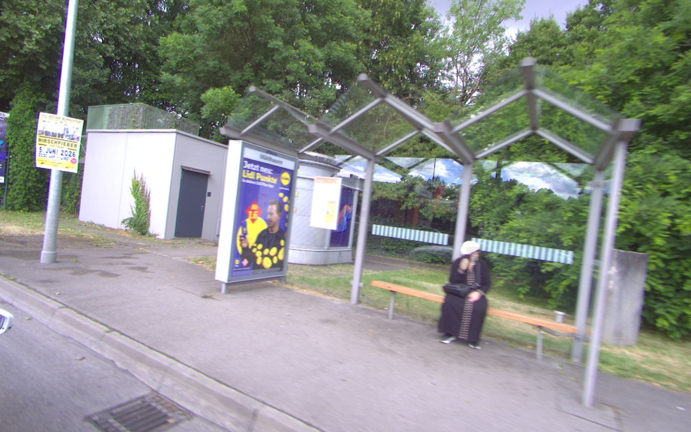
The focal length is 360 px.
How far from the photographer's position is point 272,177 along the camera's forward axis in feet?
18.9

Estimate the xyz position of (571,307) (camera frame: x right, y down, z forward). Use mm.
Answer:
(4610, 1629, 7298)

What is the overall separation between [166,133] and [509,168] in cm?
1057

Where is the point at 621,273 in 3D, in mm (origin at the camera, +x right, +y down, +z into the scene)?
(4182, 703, 5423)

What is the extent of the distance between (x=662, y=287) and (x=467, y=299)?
4191 mm

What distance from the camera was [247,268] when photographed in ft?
18.0

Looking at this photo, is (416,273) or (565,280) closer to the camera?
(565,280)

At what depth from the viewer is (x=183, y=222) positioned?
39.0 ft

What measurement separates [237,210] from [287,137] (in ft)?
30.3

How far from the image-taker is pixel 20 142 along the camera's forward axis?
1411 centimetres

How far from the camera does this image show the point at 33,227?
32.1 ft

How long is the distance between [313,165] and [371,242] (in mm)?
7545

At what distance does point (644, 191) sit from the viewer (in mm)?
6487

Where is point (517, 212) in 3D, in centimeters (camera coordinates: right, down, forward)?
(418, -32, 872)

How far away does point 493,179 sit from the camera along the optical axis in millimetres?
10555

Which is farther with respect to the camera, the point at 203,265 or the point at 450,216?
the point at 450,216

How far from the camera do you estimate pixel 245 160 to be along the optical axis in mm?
5237

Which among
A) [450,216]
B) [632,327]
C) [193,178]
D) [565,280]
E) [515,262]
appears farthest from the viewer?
[450,216]

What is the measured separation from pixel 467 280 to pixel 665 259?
4161 millimetres

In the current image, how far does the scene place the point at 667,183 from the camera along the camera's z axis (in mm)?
6484

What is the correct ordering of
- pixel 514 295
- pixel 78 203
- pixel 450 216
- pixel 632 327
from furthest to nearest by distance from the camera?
pixel 78 203, pixel 450 216, pixel 514 295, pixel 632 327

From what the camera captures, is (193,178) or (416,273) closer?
(416,273)

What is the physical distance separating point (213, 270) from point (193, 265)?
2.34 ft
